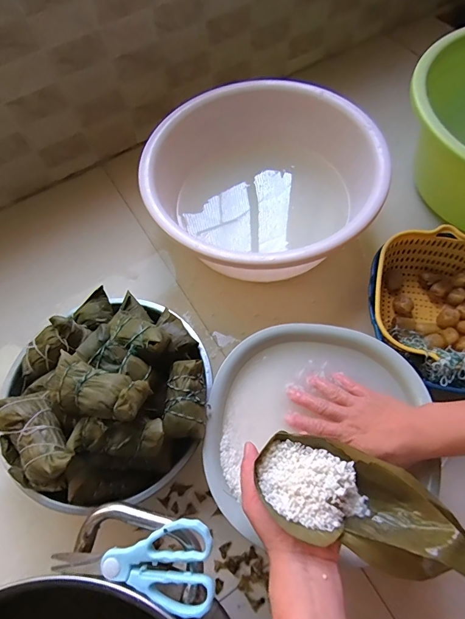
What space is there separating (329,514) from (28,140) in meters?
0.77

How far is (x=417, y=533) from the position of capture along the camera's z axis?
0.32m

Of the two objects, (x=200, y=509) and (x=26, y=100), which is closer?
(x=200, y=509)

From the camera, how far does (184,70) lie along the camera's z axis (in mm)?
734

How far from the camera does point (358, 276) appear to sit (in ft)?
2.15

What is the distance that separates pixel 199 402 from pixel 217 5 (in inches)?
27.82

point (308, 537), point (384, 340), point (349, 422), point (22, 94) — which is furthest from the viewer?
point (22, 94)

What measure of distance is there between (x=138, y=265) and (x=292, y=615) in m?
0.97

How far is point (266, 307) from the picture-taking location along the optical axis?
2.072ft

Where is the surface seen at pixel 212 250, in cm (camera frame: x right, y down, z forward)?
(-2.8, -8.3, 51.7)

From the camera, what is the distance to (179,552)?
1.045 ft

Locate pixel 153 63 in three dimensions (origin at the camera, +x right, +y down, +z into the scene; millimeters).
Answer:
(-150, -464, 700)

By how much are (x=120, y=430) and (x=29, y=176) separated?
606mm

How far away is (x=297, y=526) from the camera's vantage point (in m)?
0.32

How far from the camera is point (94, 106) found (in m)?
0.71

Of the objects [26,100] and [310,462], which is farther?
[26,100]

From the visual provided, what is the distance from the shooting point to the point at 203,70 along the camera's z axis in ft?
2.47

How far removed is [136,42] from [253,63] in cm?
27.2

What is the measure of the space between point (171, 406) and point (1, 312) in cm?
81.6

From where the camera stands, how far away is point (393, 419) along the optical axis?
41.5 centimetres

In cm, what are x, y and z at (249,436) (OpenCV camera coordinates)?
(2.1, 15.8, 46.4)

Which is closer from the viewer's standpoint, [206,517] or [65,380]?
[65,380]

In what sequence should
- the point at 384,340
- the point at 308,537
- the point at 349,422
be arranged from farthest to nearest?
1. the point at 384,340
2. the point at 349,422
3. the point at 308,537
